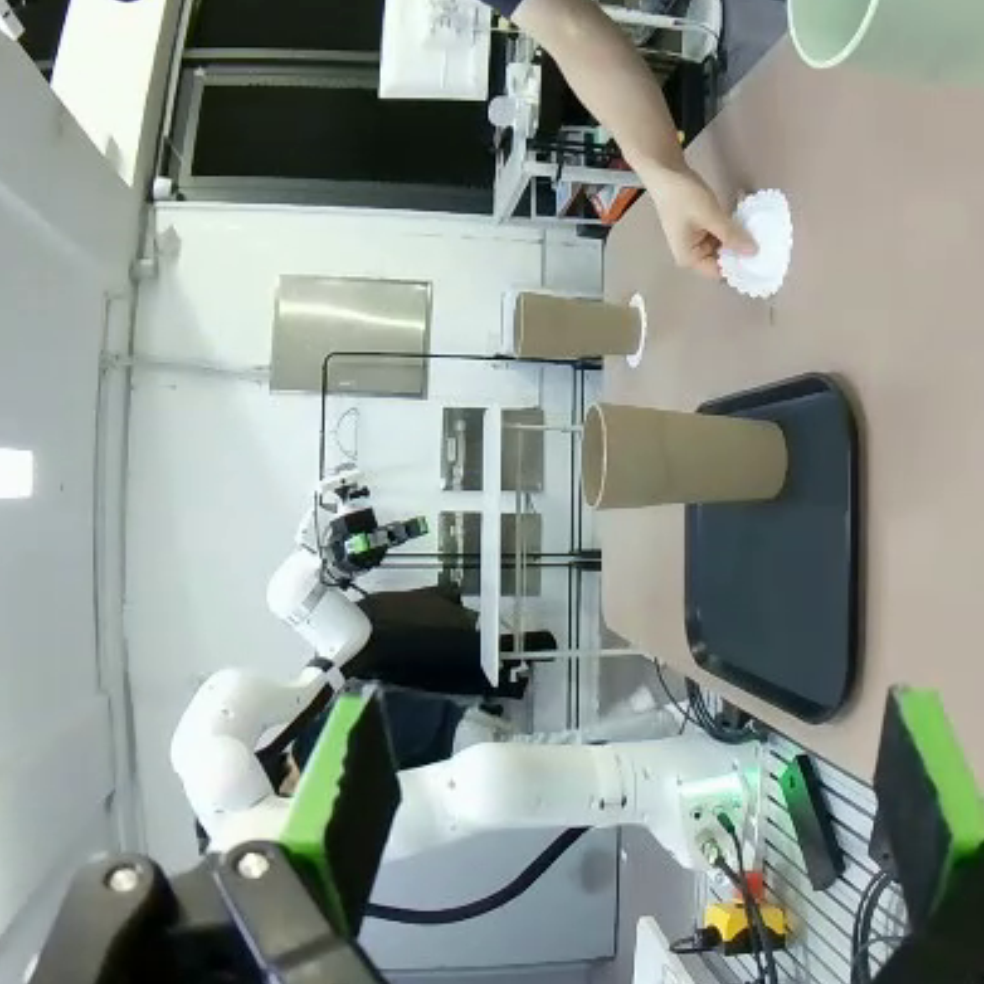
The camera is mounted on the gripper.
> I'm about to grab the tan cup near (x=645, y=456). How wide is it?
Looks like 70 mm.
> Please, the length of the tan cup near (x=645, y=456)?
It's 169 mm long.
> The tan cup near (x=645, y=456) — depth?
687 mm, roughly.
